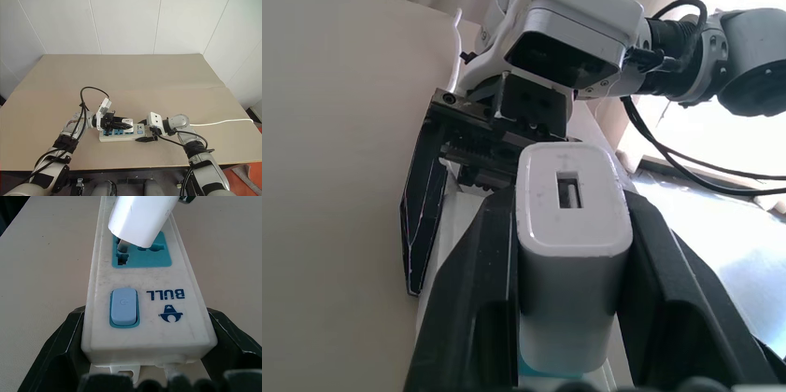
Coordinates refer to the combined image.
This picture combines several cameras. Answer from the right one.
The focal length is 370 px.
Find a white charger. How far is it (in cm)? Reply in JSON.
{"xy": [573, 257], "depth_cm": 6.8}
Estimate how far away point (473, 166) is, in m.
0.186
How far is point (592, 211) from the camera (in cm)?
7.5
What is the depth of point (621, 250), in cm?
6.8
